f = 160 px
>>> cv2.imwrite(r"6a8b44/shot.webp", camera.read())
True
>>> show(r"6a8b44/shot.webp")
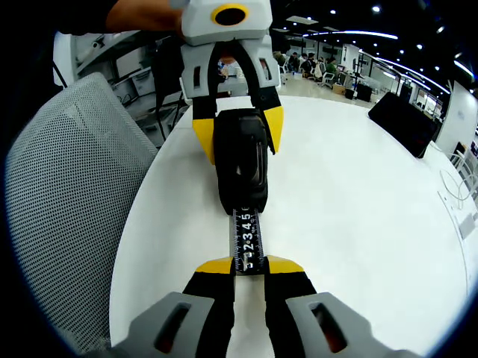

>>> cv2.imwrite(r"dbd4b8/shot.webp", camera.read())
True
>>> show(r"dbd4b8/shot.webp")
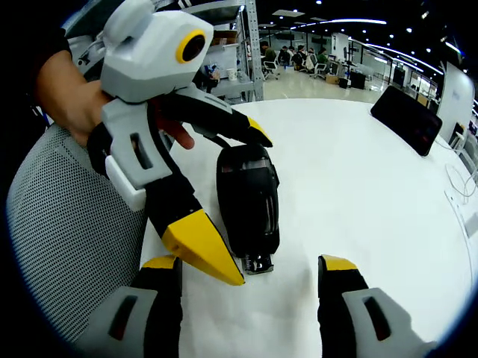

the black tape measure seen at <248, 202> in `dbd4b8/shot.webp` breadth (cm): 4.3
